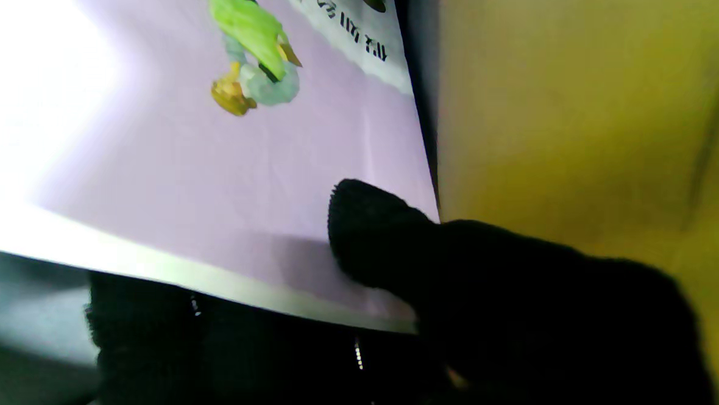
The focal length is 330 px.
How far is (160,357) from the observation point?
0.235ft

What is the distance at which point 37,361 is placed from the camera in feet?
0.360

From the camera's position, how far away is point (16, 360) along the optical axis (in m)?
0.106

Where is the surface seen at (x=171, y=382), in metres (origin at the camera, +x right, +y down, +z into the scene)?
(-0.040, 0.038, 0.069)

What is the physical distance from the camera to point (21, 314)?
0.348ft

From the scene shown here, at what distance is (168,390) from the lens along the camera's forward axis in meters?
0.068

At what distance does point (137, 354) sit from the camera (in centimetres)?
7.2

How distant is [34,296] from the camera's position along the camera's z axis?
0.108 meters

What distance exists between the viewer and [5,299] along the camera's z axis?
0.338 feet

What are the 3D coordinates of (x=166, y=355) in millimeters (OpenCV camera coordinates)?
(-43, 34, 72)

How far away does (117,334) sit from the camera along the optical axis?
7.3cm
